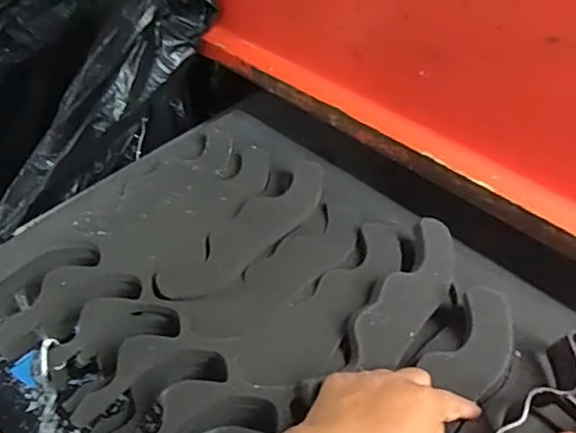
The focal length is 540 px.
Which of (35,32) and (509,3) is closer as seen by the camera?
(509,3)

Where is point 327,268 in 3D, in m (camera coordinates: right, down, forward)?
(0.033, 0.050, 0.517)

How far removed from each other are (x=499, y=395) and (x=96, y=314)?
342 mm

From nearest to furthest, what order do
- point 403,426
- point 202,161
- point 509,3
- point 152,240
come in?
1. point 403,426
2. point 509,3
3. point 152,240
4. point 202,161

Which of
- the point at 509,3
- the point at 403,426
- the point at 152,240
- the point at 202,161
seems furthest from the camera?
the point at 202,161

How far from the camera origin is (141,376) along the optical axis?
0.446m

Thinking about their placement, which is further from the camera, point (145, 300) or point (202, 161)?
point (202, 161)

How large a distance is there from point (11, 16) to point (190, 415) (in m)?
0.525

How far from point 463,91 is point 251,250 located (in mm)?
225

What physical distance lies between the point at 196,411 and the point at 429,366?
19.2cm

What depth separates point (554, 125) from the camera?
477 mm

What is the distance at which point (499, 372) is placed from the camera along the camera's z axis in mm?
455

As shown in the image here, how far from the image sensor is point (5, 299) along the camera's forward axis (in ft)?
1.610

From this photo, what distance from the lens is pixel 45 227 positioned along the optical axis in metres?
0.516

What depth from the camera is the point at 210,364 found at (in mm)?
454

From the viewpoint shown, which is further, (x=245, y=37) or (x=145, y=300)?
(x=245, y=37)

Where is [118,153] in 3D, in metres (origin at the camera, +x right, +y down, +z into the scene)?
(-0.223, -0.082, 0.687)

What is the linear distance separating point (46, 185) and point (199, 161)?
20.7 cm

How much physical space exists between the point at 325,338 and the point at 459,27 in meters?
0.276

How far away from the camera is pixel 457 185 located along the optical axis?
0.527 meters

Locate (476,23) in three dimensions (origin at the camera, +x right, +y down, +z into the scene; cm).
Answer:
(14.1, -14.8, 48.1)

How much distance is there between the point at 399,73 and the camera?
541mm

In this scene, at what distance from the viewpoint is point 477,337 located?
46.3cm
